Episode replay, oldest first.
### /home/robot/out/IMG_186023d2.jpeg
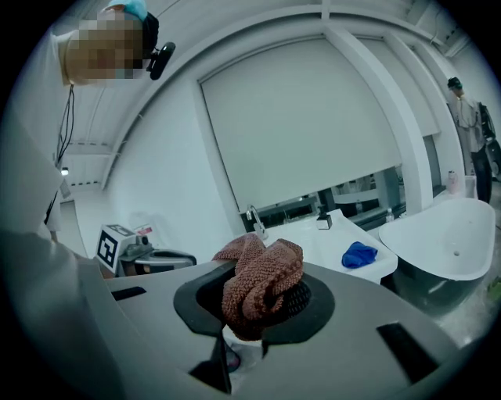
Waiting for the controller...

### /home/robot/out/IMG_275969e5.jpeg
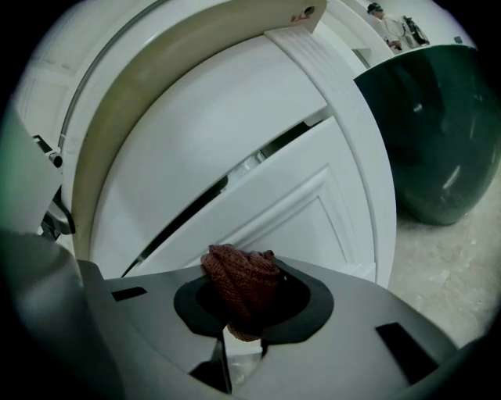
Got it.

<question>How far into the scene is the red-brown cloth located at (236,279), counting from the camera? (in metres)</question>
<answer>0.07</answer>
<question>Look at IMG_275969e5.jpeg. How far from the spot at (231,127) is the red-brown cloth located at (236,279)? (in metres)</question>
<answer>0.11</answer>
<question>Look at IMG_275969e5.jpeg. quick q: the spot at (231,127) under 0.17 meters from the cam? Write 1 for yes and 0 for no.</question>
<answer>1</answer>
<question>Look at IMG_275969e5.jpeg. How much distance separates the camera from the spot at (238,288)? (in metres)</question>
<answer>0.07</answer>
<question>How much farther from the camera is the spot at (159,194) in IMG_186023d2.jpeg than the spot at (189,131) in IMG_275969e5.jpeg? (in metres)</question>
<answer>1.02</answer>
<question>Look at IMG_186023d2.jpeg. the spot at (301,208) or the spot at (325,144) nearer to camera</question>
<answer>spot at (325,144)</answer>
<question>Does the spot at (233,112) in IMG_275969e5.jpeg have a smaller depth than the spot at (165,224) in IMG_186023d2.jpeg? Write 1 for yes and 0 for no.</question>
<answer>1</answer>
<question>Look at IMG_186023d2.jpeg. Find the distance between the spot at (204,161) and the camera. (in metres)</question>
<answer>0.87</answer>
